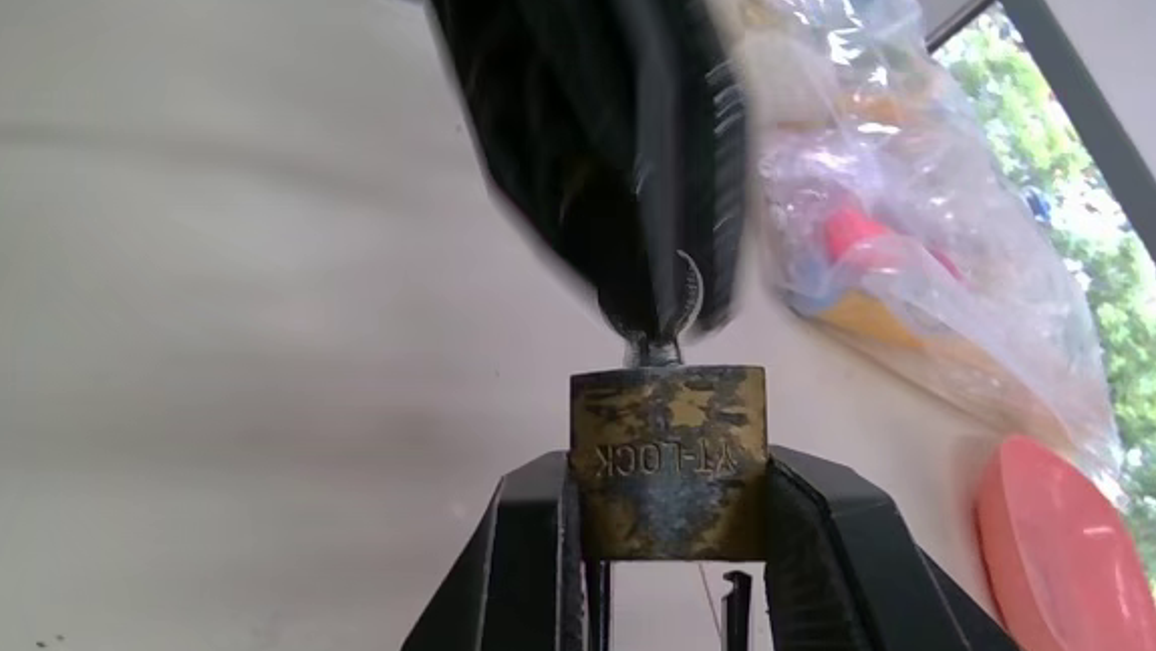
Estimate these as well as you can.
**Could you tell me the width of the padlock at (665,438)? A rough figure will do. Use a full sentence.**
Edge to edge, the padlock at (665,438) spans 1 inch.

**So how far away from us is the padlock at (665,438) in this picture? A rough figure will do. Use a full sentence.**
The picture puts the padlock at (665,438) at a depth of 4 inches.

